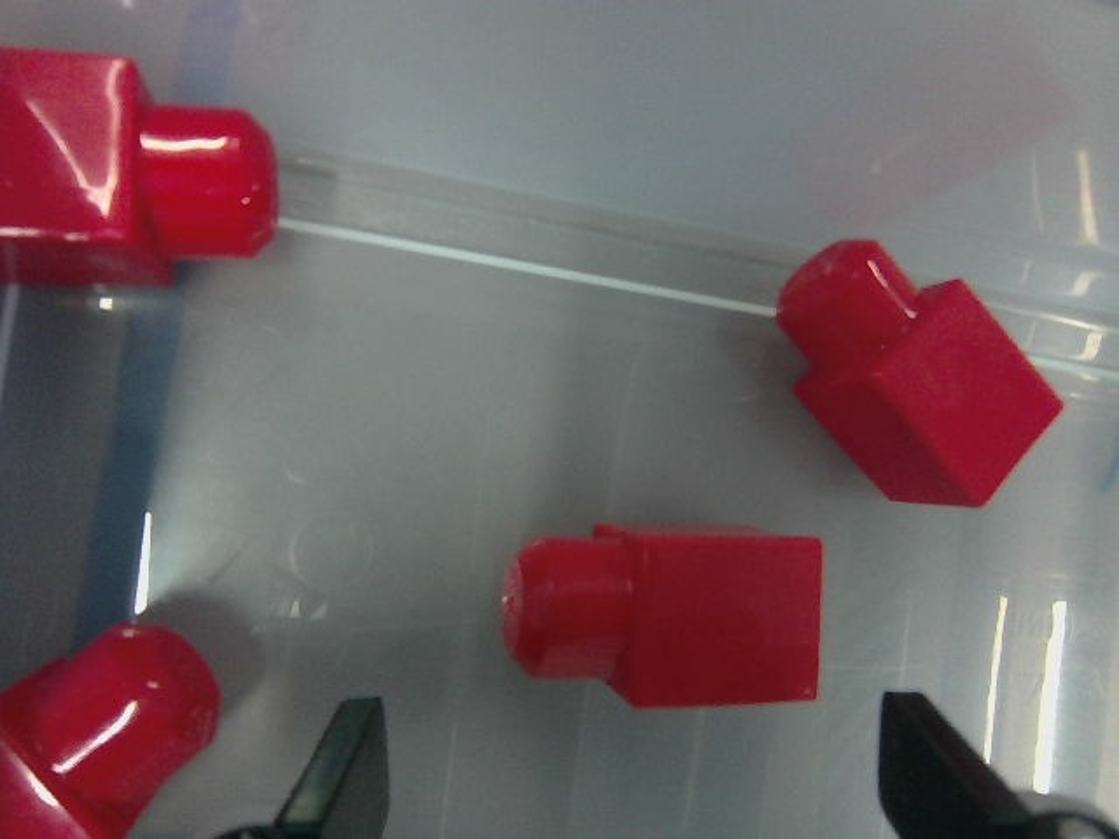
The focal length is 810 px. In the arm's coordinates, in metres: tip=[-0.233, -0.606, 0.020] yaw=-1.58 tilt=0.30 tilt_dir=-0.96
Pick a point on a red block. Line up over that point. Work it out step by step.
Red block: at (674, 614)
Spot straight below the gripper: (600, 688)
Error right in the image ≈ 0.004 m
Error up in the image ≈ 0.022 m
Image right, in the arm's axes = (cos(yaw), sin(yaw)) = (cos(-1.58), sin(-1.58)) = (-0.009, -1.000)
Image up, in the arm's axes = (-sin(yaw), cos(yaw)) = (1.000, -0.009)
Move = error right × image right + error up × image up = 0.004 × (-0.009, -1.000) + 0.022 × (1.000, -0.009) = (0.022, -0.004) m
New position = tip + move = (-0.233, -0.606) + (0.022, -0.004) = (-0.211, -0.610) m
Distance to move = √(0.022² + (-0.004)²) = 0.022 m
Lined up before moving (within 0.02 m)? 0.022 ≥ 0.02, so no
